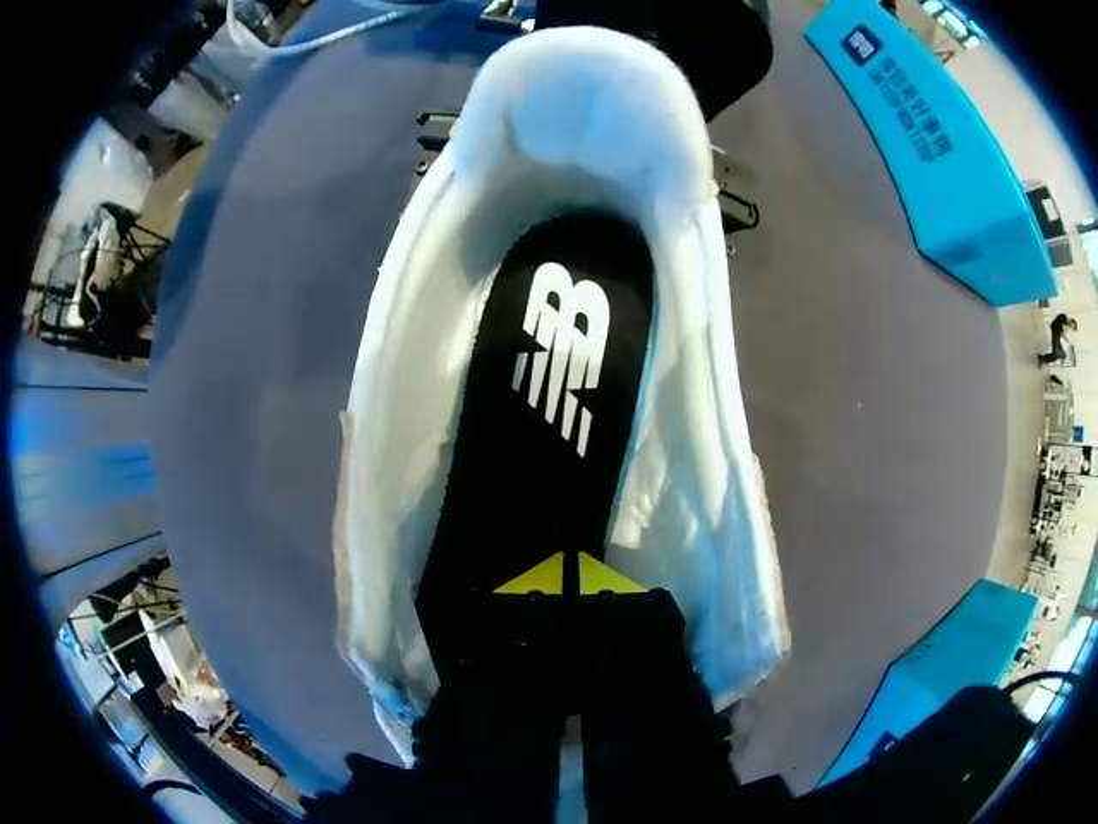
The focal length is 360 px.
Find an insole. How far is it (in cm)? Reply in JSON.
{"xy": [567, 321], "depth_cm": 11.2}
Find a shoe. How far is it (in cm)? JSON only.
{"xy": [546, 402], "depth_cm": 11.5}
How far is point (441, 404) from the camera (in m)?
0.107
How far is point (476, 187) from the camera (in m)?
0.072
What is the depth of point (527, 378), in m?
0.114
